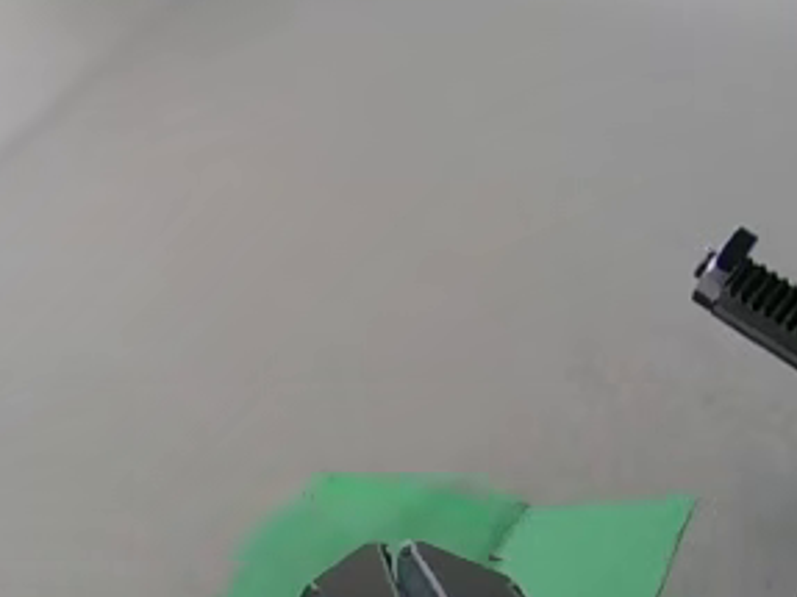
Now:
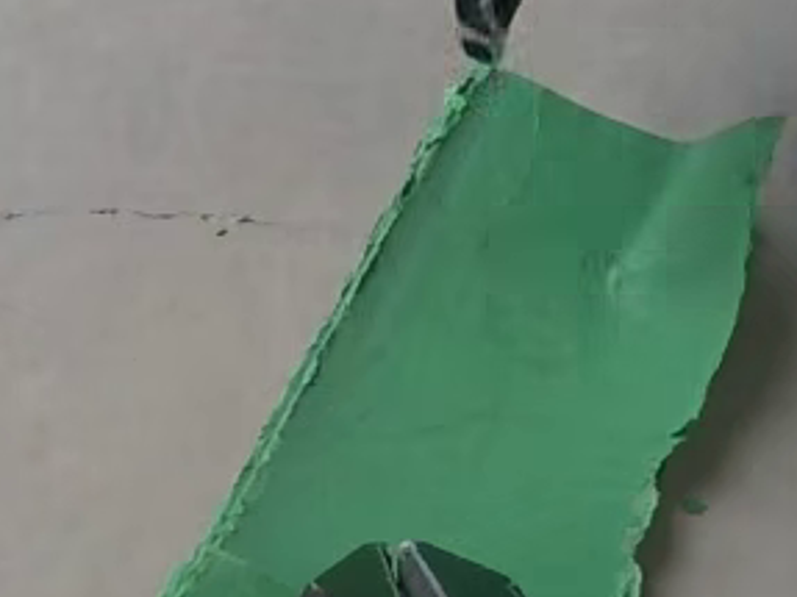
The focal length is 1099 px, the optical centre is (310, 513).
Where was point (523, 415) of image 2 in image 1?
out of view
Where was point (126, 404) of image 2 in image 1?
out of view
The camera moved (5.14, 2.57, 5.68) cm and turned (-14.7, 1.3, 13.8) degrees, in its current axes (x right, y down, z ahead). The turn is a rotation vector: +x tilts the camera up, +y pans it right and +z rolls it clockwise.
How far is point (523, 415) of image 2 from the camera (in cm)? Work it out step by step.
In image 1: out of view, so can't triangulate
Depth by eye ~ 11.7 cm
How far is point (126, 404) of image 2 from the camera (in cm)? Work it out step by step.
In image 1: out of view, so can't triangulate
Depth by eye ~ 11.5 cm
